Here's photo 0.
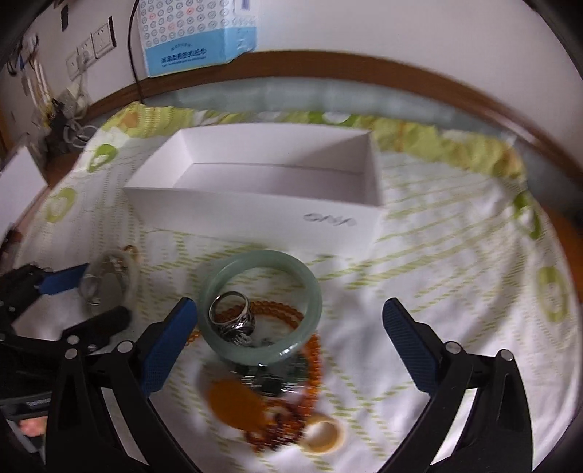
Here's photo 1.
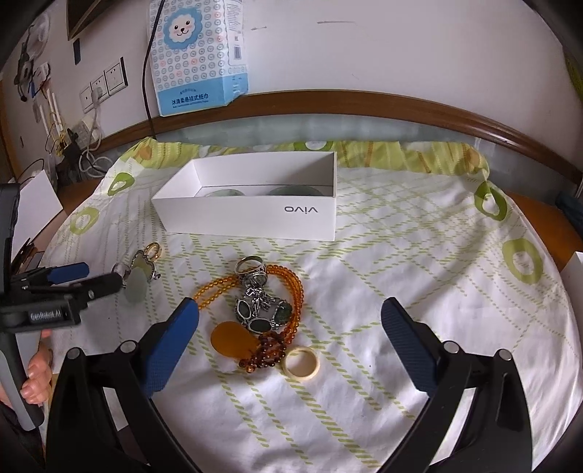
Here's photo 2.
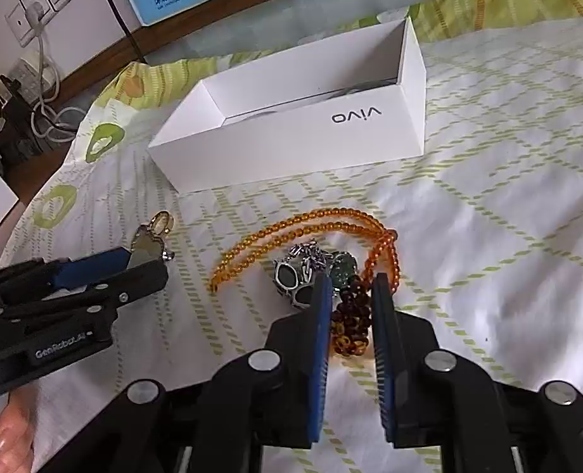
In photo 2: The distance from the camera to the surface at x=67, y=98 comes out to 60.9 cm.
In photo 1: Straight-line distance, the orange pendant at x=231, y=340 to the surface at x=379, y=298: 10.6 cm.
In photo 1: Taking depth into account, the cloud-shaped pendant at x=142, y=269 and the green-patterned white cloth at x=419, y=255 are 25.7 cm apart.
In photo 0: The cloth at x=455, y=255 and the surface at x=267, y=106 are 32.0 cm apart.
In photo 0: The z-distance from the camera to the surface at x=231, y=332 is 11.3 cm.
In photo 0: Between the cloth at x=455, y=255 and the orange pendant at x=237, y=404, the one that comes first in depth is the orange pendant.
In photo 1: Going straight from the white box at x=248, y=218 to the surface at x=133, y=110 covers 49.4 cm.
